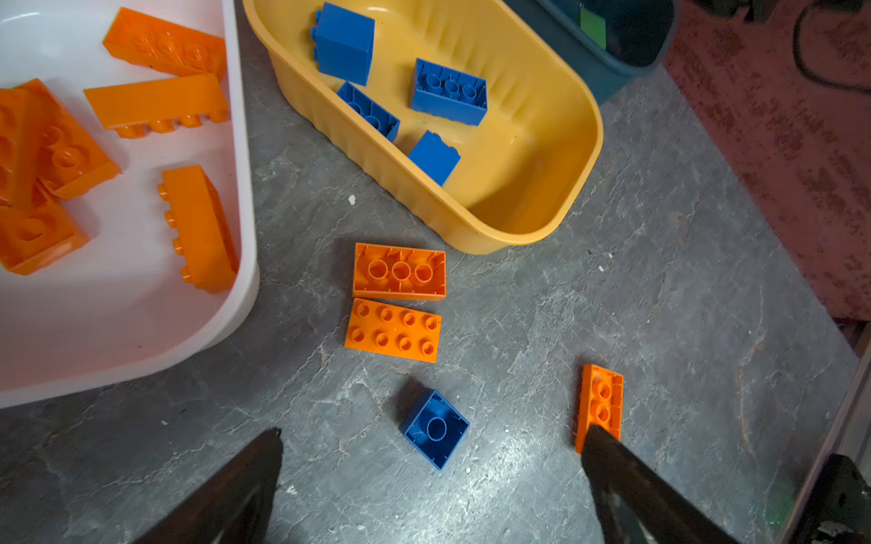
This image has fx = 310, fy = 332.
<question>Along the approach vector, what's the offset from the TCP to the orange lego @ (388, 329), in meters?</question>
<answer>Approximately 0.111 meters</answer>
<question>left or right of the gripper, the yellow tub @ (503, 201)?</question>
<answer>Right</answer>
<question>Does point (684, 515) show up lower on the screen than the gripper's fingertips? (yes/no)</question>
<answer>Yes</answer>
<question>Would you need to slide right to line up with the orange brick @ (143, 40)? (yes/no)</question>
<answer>No</answer>
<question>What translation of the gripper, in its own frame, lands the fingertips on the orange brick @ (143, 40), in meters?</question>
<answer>Left: 0.192 meters / up: 0.125 meters / forward: 0.191 meters</answer>
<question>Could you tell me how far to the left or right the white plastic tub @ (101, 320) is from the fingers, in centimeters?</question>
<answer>Left: 18.5 centimeters</answer>
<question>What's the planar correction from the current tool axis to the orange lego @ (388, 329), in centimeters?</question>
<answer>Left: 2.8 centimeters / down: 4.1 centimeters</answer>
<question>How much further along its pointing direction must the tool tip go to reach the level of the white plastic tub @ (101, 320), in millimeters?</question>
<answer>Approximately 84 millimeters</answer>
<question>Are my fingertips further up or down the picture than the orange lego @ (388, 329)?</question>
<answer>Down</answer>
